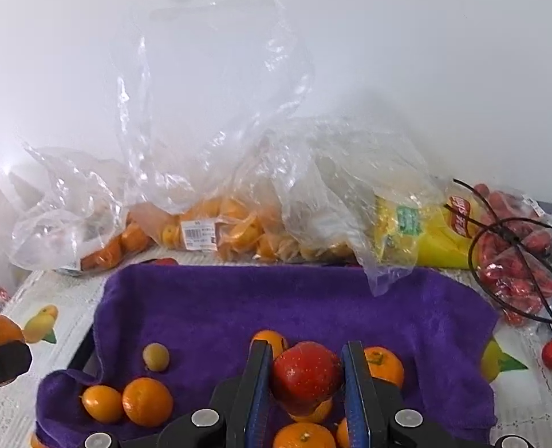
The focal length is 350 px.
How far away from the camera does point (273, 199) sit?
37.8cm

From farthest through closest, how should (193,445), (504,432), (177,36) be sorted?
(177,36) > (504,432) > (193,445)

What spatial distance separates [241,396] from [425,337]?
0.230 metres

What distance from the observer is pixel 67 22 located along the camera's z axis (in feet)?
1.332

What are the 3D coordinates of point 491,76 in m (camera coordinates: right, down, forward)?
(0.257, -0.191, 0.349)

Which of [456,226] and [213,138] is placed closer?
[213,138]

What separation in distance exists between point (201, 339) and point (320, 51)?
346 millimetres

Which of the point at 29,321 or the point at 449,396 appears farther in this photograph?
the point at 29,321

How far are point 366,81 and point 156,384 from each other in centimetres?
39.1

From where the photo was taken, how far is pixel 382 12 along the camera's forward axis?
1.132 ft

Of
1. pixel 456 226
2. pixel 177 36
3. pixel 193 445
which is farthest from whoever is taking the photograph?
pixel 456 226

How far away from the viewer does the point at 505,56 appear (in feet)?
1.082

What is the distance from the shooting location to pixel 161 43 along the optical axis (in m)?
0.270

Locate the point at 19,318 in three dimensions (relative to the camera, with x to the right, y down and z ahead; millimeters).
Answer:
(-358, 116, 380)

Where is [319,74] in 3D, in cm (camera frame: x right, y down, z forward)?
(5.0, -18.4, 40.3)

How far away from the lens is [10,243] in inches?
11.13

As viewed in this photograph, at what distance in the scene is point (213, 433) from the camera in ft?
0.228

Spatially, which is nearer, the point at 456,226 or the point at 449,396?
the point at 449,396

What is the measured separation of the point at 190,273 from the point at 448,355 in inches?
10.11

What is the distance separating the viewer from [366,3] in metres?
0.343

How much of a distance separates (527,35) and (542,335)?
351 millimetres

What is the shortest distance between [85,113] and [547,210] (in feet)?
2.277

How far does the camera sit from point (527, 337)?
0.840 ft
